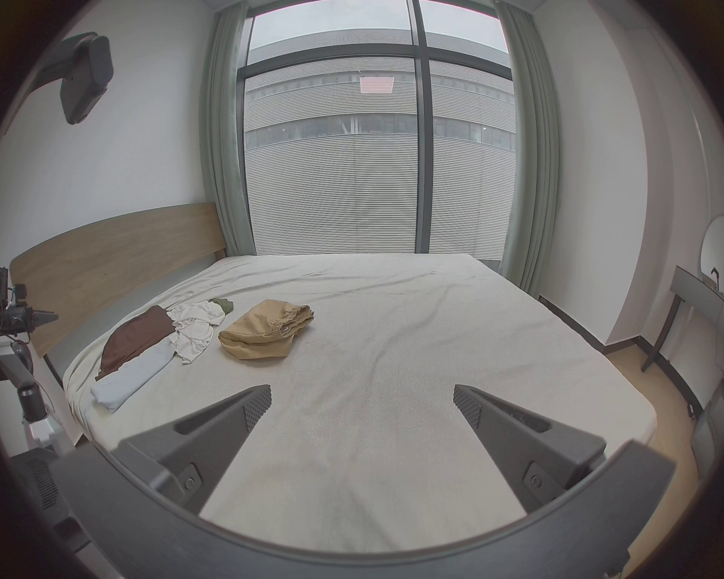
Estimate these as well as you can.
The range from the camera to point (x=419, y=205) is 131.7 cm.
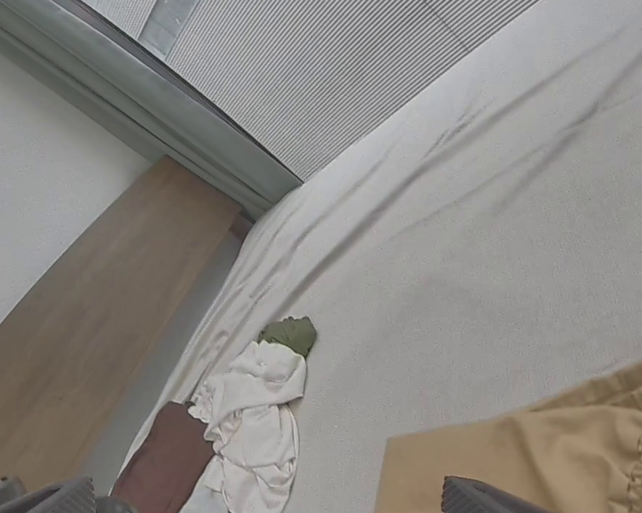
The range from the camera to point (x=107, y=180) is 127.0 cm.
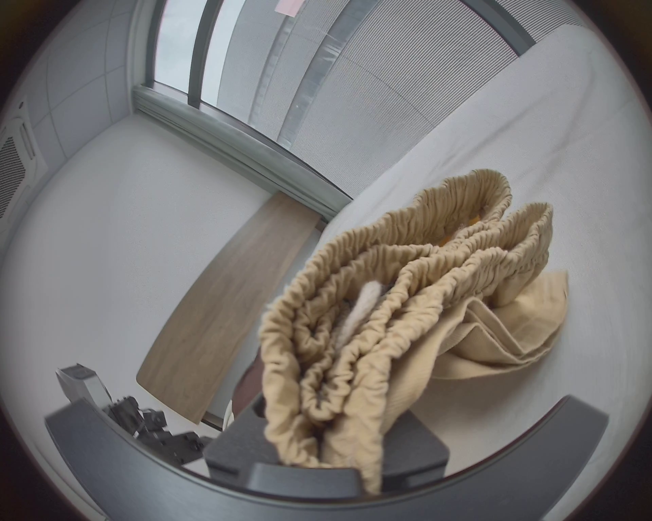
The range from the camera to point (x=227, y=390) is 67.8 cm.
